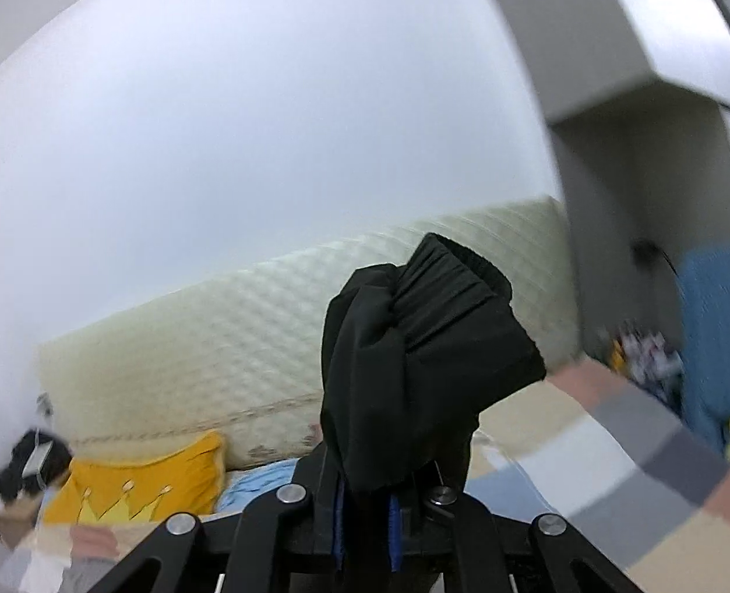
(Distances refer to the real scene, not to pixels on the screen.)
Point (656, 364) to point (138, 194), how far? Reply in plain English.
Somewhere around 67.2 in.
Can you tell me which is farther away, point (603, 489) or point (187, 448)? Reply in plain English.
Point (187, 448), I'd say.
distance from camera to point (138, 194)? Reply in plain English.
Roughly 35.8 in.
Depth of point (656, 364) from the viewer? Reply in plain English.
The depth is 33.5 in.
